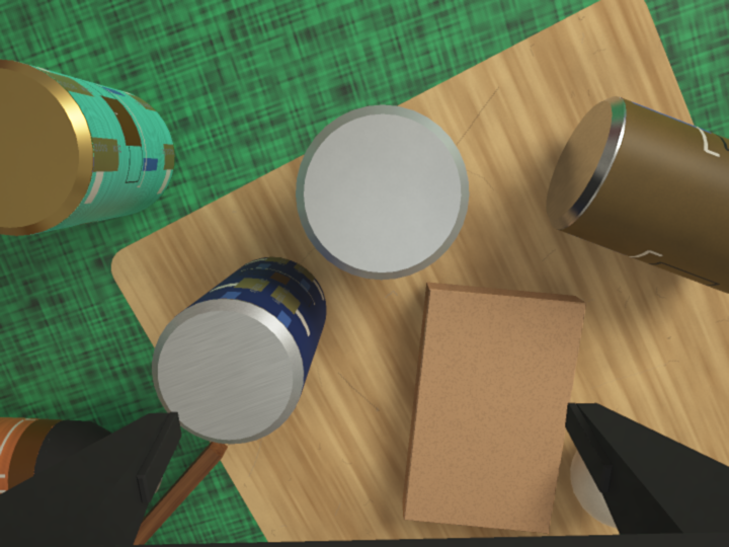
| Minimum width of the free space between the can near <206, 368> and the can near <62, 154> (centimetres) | 6 |
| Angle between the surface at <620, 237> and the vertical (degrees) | 36 |
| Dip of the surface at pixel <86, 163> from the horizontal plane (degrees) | 45 |
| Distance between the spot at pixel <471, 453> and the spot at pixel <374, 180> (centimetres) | 20 |
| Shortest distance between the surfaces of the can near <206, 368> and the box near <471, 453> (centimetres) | 6 |
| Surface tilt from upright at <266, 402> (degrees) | 90 |
